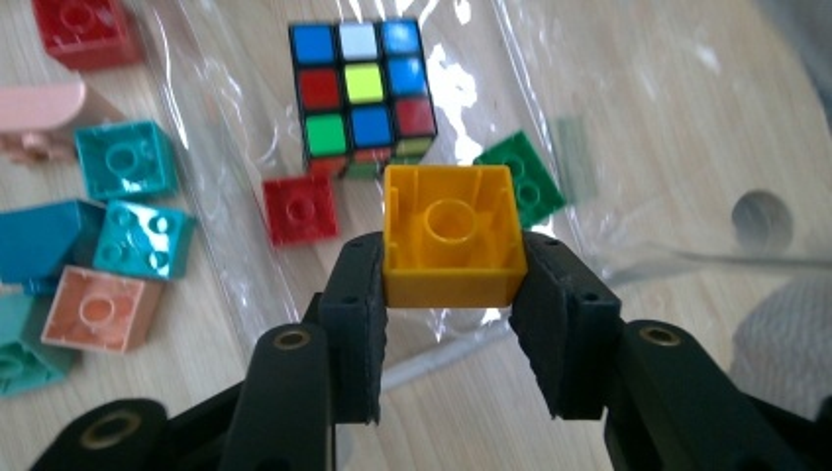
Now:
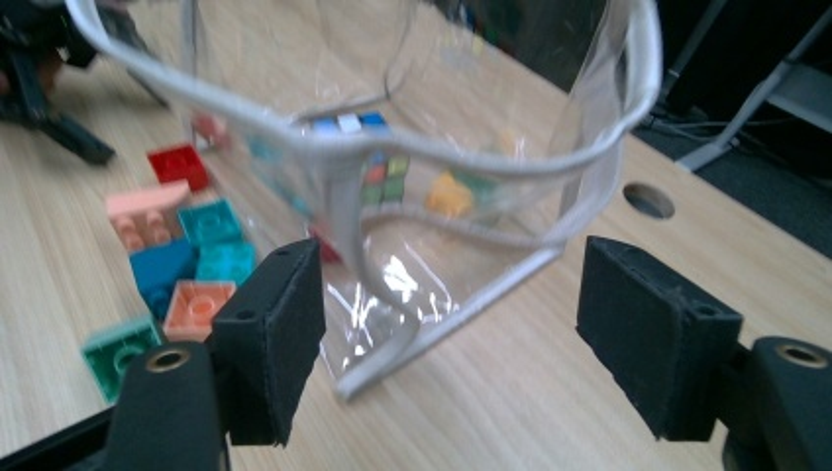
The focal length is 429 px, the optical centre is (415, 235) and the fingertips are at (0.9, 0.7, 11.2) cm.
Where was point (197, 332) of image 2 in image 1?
[88, 348]
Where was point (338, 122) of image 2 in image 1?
[338, 34]
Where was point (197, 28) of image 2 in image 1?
out of view
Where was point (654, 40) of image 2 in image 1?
out of view
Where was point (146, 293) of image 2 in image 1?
[16, 282]
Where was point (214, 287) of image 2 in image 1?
[117, 282]
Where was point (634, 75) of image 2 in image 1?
out of view
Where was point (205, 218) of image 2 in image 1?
[115, 152]
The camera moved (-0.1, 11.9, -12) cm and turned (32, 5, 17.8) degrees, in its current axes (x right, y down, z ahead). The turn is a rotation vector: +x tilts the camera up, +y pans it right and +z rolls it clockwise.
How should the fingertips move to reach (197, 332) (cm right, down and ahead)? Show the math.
In image 1: (88, 348)
Lens distortion: small
Corrected for the turn = (88, 348) rotated by (-32, -5, -17.8) degrees = (-53, 929)
Parallax in y = 929 - 332 = 597 px
Pixels from centre = 929 - 235 = 694 px
Depth = (focal length * move down - pixels from centre * move ahead) / parallax = (429 * 11.9 - 694 * (-12)) / 597 = (5105.1 - (-8328)) / 597 = 13433.1 / 597 = 22.5 cm
Right of the camera = (x - centre x) * depth / focal length = (197 - 415) * 22.5 / 429 = -11.4 cm
Down from the camera = (y - centre y) * depth / focal length = (332 - 235) * 22.5 / 429 = 5.1 cm
Offset = (right, down, depth) - fingertips = (-11.4, 5.1, 22.5) - (0.9, 0.7, 11.2) = (-12.3, 4.4, 11.3) cm
Is that point where the fingertips would close? no
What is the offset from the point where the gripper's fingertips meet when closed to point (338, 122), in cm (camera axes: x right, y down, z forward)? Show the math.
In image 1: (338, 34)
Lens distortion: small
Corrected for the turn = (338, 34) rotated by (-32, -5, -17.8) degrees = (287, 319)
Parallax in y = 319 - 122 = 197 px
Pixels from centre = 319 - 235 = 84 px
Depth = (focal length * move down - pixels from centre * move ahead) / parallax = (429 * 11.9 - 84 * (-12)) / 197 = (5105.1 - (-1008)) / 197 = 6113.1 / 197 = 31.0 cm
Right of the camera = (x - centre x) * depth / focal length = (338 - 415) * 31.0 / 429 = -5.6 cm
Down from the camera = (y - centre y) * depth / focal length = (122 - 235) * 31.0 / 429 = -8.2 cm
Offset = (right, down, depth) - fingertips = (-5.6, -8.2, 31.0) - (0.9, 0.7, 11.2) = (-6.5, -8.9, 19.8) cm
Is that point where the fingertips would close? no
